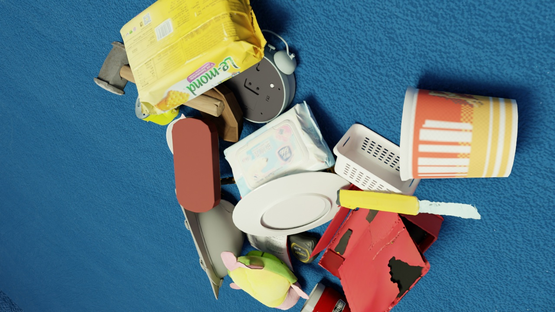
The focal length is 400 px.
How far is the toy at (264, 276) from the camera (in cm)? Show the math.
Opposite edges: (221, 253), (308, 298)
Actual span parallel to the image plane ≈ 19.8 cm
Apparent span = √((308 − 221)² + (298 − 253)²) = 98 px
Distance = focal length × actual span / apparent span = 400 × 19.8 / 98 = 80.8 cm
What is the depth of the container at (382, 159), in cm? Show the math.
Opposite edges: (338, 142), (415, 190)
Actual span parallel to the image plane ≈ 13.8 cm
Apparent span = √((415 − 338)² + (190 − 142)²) = 91 px
Distance = focal length × actual span / apparent span = 400 × 13.8 / 91 = 60.7 cm
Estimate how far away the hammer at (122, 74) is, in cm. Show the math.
Opposite edges: (109, 52), (221, 115)
Actual span parallel to the image plane ≈ 22.8 cm
Apparent span = √((221 − 109)² + (115 − 52)²) = 129 px
Distance = focal length × actual span / apparent span = 400 × 22.8 / 129 = 70.7 cm
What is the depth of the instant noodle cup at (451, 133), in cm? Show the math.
Opposite edges: (400, 133), (517, 133)
Actual span parallel to the image plane ≈ 14.8 cm
Apparent span = 517 − 400 = 117 px
Distance = focal length × actual span / apparent span = 400 × 14.8 / 117 = 50.6 cm
